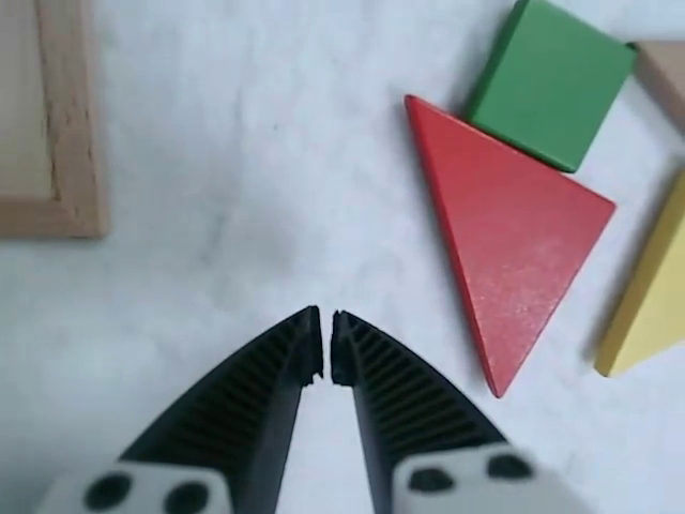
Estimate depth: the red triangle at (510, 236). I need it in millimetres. 139 millimetres.
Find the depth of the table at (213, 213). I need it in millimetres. 141 millimetres.
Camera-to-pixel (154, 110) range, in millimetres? 133 millimetres.
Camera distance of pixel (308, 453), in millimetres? 162 millimetres.
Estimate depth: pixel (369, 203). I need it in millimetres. 144 millimetres.
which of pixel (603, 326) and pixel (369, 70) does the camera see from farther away Pixel (603, 326).
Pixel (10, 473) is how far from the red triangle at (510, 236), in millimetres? 174 millimetres.
